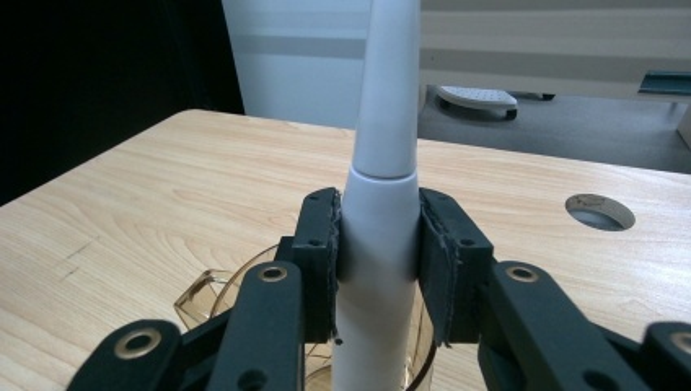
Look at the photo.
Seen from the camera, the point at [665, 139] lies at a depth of 1.43 m.
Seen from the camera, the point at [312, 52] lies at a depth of 1.39 m.
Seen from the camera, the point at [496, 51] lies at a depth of 1.16 m.
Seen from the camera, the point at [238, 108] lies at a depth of 1.45 m.
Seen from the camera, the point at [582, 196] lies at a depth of 0.32 m.
